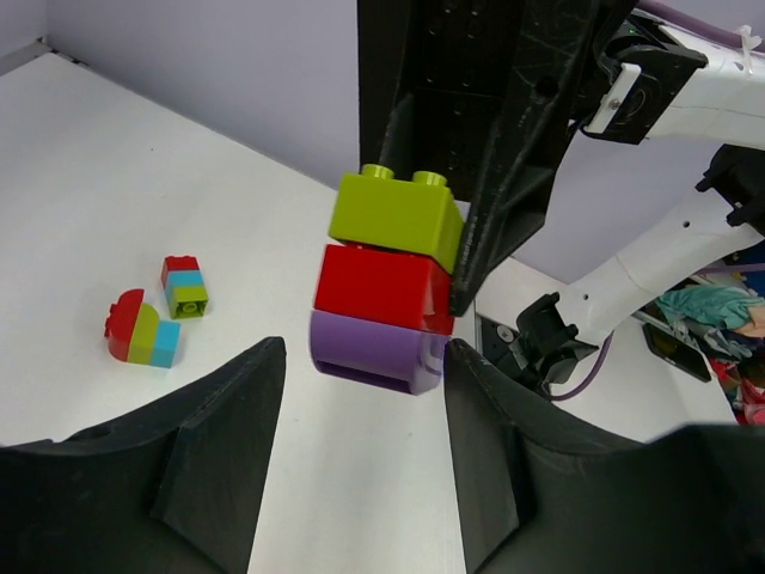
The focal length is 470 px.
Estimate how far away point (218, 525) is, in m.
0.090
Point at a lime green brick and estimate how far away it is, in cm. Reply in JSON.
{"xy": [187, 299], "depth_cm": 45.7}
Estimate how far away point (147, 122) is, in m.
0.639
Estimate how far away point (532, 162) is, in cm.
18.6
